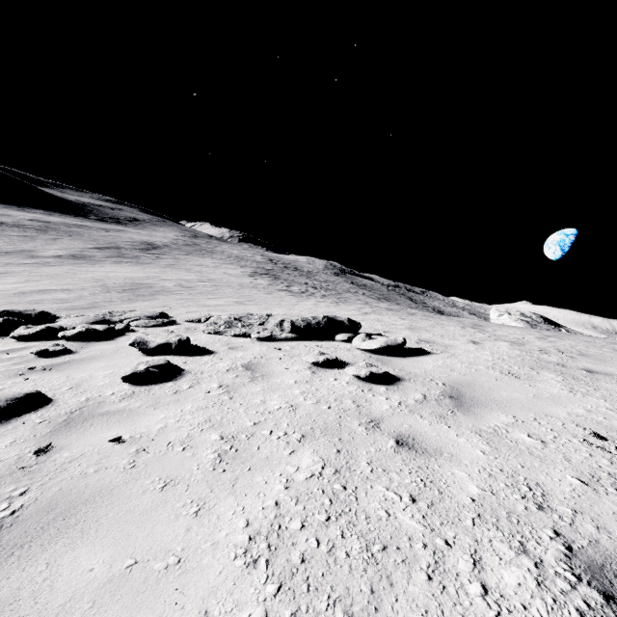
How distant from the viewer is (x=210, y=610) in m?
1.31

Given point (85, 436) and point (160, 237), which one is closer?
point (85, 436)

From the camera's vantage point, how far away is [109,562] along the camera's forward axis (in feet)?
5.06

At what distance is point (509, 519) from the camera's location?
1.76 meters

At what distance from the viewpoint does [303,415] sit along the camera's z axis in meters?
3.07

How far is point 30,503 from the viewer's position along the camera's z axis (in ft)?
6.43

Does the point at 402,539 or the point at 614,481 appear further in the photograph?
the point at 614,481

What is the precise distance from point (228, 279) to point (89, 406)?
30202 mm

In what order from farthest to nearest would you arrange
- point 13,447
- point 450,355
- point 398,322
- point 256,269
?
point 256,269, point 398,322, point 450,355, point 13,447

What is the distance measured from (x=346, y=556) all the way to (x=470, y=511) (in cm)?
82

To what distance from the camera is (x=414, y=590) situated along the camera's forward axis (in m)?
1.37

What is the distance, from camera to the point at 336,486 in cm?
205

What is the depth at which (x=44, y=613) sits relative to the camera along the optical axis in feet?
4.31

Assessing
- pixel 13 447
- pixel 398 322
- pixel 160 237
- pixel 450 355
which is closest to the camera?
pixel 13 447

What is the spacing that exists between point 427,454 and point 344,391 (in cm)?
143

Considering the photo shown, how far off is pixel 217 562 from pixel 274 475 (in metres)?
0.68

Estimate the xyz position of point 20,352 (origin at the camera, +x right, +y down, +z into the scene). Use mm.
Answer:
(-5433, 828, 5824)

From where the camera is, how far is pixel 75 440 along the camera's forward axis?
8.90ft

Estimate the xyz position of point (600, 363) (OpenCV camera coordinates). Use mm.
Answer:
(4963, 943, 5250)

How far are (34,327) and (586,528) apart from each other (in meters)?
9.72

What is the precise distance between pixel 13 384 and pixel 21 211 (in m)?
78.9

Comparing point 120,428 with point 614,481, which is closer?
point 614,481

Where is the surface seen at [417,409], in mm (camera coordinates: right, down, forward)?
(1158, 1066, 3264)
